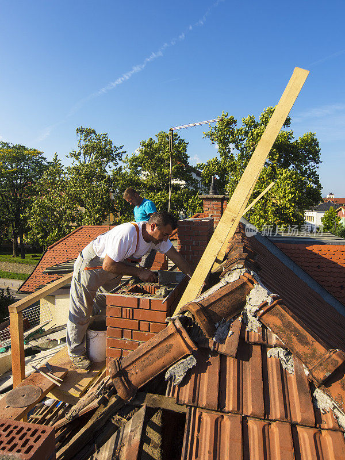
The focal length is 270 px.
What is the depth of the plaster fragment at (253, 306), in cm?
186.6
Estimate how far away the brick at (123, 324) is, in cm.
264.1
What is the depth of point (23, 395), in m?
2.600
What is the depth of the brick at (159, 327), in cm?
253.5
